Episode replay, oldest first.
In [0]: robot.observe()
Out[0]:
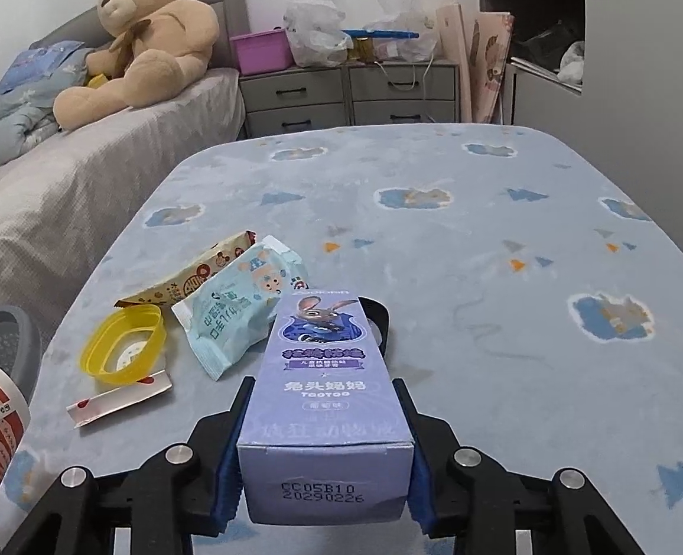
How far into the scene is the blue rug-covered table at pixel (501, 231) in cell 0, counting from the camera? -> 33.3 centimeters.
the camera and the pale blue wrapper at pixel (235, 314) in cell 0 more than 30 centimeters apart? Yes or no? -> No.
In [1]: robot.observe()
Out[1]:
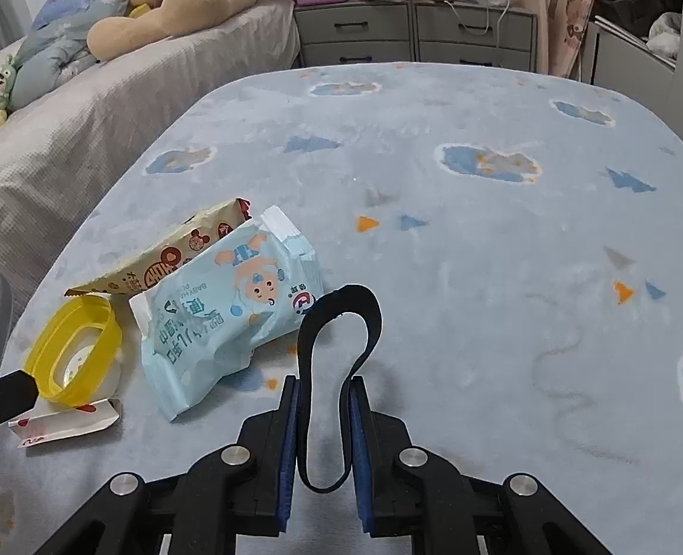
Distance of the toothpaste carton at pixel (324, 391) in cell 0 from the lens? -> 9.9 centimeters.
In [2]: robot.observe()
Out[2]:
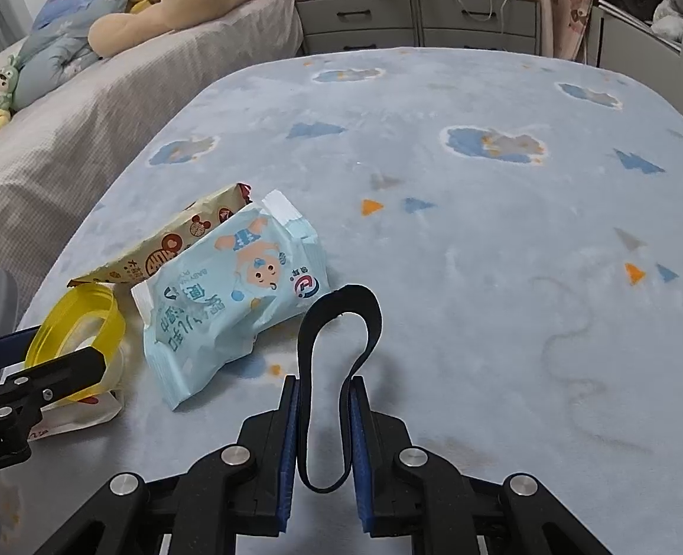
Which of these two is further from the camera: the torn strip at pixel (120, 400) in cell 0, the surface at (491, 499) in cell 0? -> The torn strip at pixel (120, 400) in cell 0.
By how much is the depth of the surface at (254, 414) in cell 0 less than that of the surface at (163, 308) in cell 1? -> 6.9 centimeters.
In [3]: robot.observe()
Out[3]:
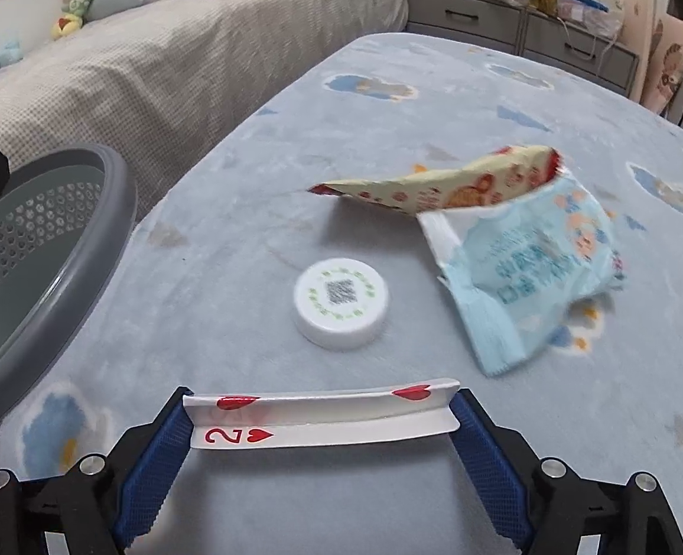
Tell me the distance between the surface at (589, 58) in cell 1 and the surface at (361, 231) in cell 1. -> 135.7 centimeters.
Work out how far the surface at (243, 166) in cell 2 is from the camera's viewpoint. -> 28.2 centimeters.
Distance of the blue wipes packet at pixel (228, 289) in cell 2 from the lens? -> 16.0 centimeters.
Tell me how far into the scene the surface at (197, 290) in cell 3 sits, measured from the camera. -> 15.8 centimeters.
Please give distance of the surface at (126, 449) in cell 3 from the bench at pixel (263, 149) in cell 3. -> 20.8 centimeters.
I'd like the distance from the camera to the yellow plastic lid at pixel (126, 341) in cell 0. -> 25.4 centimeters.
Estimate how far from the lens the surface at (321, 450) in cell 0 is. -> 7.6 centimeters.
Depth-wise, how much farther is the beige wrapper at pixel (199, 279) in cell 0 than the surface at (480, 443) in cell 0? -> 8.8 centimeters.
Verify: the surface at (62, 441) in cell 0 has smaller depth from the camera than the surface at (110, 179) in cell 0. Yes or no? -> Yes.
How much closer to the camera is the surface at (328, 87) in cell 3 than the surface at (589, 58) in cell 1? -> 59.8 centimeters.
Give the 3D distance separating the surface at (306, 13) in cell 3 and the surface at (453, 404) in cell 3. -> 83.7 centimeters.
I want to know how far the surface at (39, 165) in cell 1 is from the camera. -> 40.7 centimeters.
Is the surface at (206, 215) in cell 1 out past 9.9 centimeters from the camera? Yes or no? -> Yes.
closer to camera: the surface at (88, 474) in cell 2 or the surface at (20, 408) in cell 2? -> The surface at (20, 408) in cell 2.
